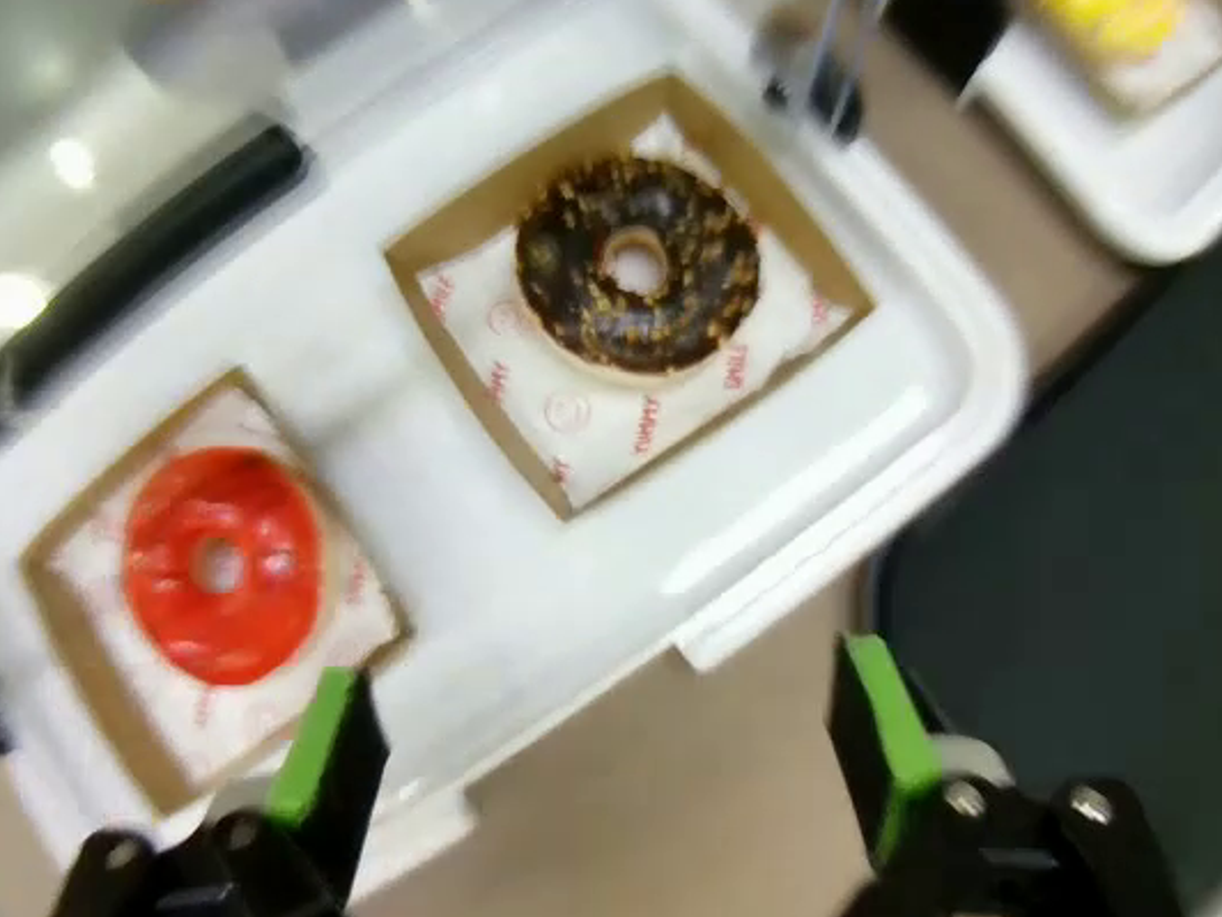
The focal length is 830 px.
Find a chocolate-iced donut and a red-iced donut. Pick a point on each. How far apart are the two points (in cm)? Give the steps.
Chocolate-iced donut: pixel (612, 203), depth ≈ 30.6 cm
Red-iced donut: pixel (223, 536), depth ≈ 29.8 cm
Difference in the image plane ≈ 19.3 cm
Depth difference = 30.6 − 29.8 = 0.8 cm
Total distance = √(difference in the image plane² + depth difference²) = √(19.3² + 0.8²) = 19.3 cm
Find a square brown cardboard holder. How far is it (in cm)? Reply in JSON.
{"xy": [488, 207], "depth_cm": 32.5}
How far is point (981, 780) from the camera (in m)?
0.092
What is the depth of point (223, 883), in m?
0.088
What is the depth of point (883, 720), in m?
0.108
